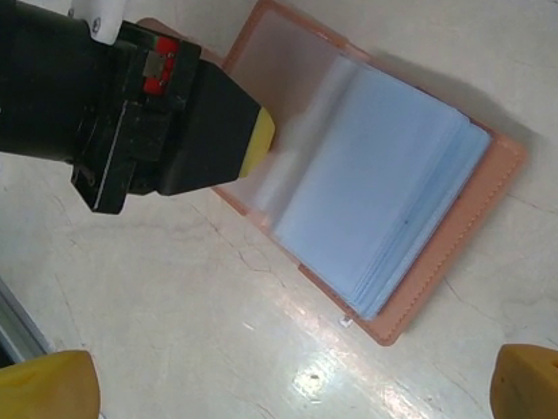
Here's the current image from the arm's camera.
**Question:** So how far away from us is the spot at pixel [310, 168] in this picture, in centimeters? Roughly is fine.
**Answer:** 27cm.

**Question:** How far is the spot at pixel [319, 40] from the spot at pixel [235, 254], in centimeters? Roughly is fine.
**Answer:** 12cm.

**Question:** What's the camera's distance to the spot at pixel [456, 349], in centimeters? Roughly is fine.
**Answer:** 23cm.

**Question:** Estimate how far from the lens the spot at pixel [173, 267] is. (in centimeters) Roughly is fine.
**Answer:** 31cm.

**Question:** Does the spot at pixel [506, 18] or the spot at pixel [235, 254] sit farther from the camera?
**Answer:** The spot at pixel [235, 254].

**Question:** In this picture, how far from the camera is the spot at pixel [319, 40], in centimeters? Roughly is fine.
**Answer:** 26cm.

**Question:** Tell me the distance between the camera and the spot at pixel [107, 43]. (in centimeters) Roughly is fine.
**Answer:** 18cm.

